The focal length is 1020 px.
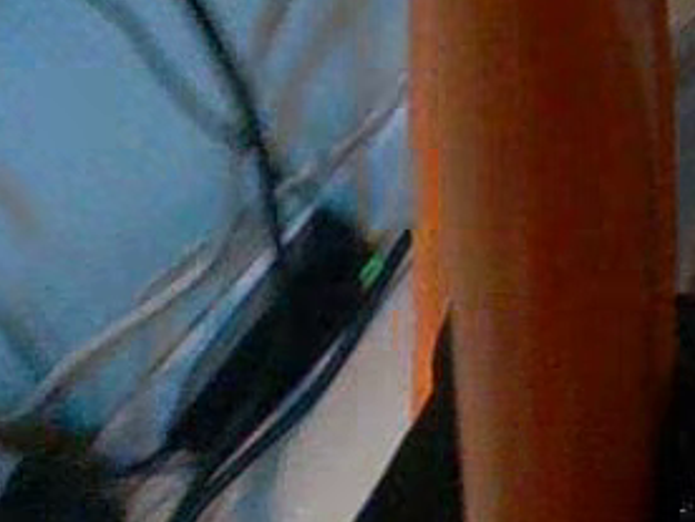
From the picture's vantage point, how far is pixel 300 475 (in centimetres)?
41.1

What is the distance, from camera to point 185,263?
1.671 ft

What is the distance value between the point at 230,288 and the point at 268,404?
2.81 inches

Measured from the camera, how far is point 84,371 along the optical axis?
58.3cm

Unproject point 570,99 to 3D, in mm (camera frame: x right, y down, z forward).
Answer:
(15, -11, 66)

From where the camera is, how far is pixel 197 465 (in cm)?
49.6

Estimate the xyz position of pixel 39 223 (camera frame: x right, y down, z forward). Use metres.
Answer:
(-0.143, -0.018, 0.510)

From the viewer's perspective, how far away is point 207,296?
51.7 centimetres

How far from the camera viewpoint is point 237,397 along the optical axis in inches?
18.65

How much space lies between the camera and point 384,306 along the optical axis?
0.430 meters

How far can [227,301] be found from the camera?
0.512 m

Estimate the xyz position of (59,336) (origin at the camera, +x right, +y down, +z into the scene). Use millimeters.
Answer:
(-149, 40, 568)

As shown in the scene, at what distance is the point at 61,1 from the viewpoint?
416 mm
